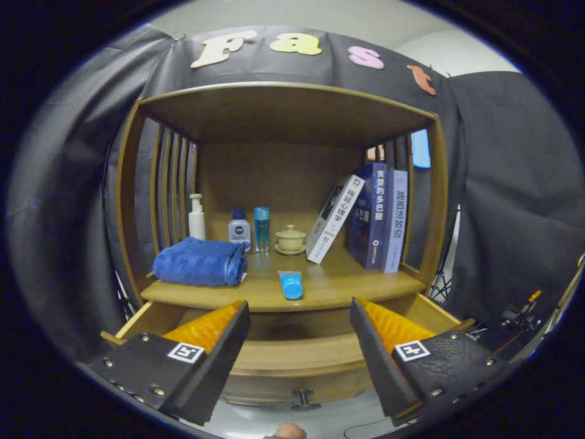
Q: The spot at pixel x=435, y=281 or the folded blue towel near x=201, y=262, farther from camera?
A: I think the spot at pixel x=435, y=281.
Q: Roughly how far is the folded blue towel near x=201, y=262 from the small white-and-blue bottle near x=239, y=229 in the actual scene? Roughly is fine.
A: 22 cm or so.
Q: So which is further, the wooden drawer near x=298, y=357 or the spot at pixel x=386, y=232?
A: The spot at pixel x=386, y=232 is farther.
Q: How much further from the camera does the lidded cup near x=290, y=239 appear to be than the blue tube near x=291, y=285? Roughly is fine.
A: I'd say 22 cm.
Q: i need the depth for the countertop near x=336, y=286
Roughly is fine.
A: 33 cm, roughly.
